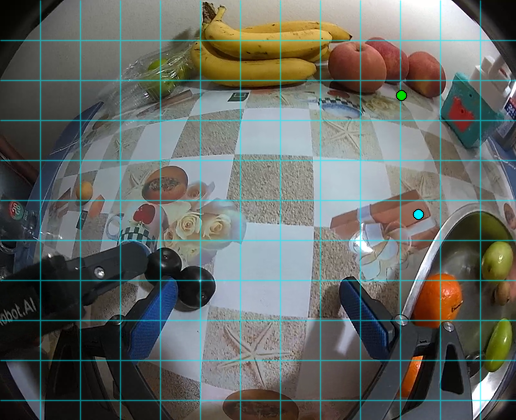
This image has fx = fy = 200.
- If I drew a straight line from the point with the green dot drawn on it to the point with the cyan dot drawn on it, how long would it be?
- ~19.1 centimetres.
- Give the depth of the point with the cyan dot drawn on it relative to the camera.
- ~12.3 centimetres.
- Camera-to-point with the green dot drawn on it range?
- ~17.7 centimetres.
